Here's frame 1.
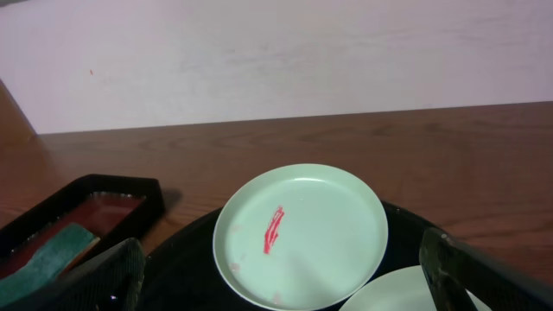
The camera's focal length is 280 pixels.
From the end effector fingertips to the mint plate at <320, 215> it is 0.233 m.
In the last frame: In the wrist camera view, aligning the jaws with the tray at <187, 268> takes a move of 0.096 m to the left and 0.170 m down.
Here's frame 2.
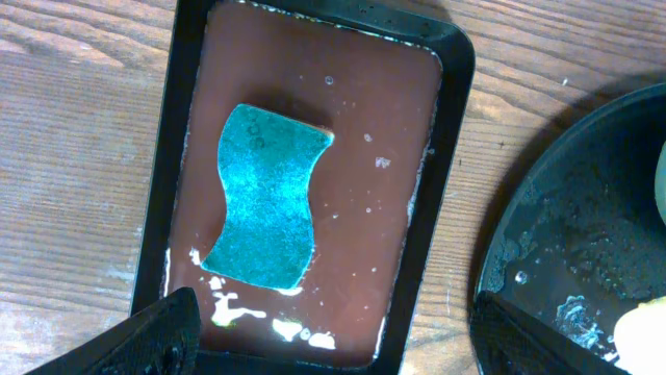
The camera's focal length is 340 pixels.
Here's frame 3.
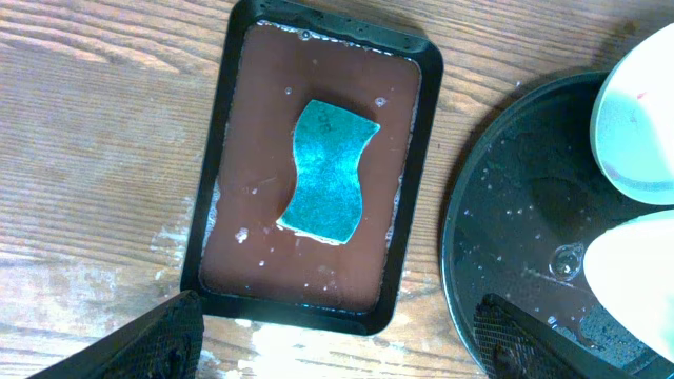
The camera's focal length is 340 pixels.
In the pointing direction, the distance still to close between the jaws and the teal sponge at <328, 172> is 0.206 m.
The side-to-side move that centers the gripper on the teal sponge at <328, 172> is 0.009 m to the left.
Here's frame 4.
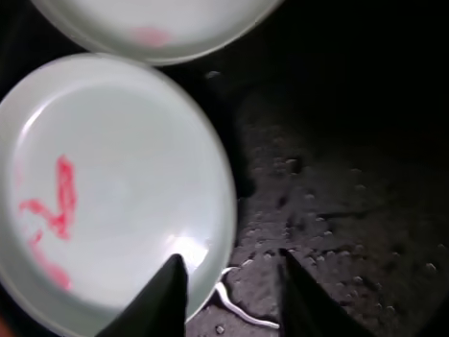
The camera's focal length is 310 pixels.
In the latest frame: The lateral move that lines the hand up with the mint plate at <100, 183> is 0.083 m to the left.
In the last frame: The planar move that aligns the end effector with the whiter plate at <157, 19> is 0.039 m to the left and 0.072 m up.
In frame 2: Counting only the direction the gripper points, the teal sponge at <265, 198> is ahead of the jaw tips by 0.124 m.
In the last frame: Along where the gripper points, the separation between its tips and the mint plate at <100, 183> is 0.113 m.
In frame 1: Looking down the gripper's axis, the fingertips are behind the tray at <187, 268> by 0.154 m.
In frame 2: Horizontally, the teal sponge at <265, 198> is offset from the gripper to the left.
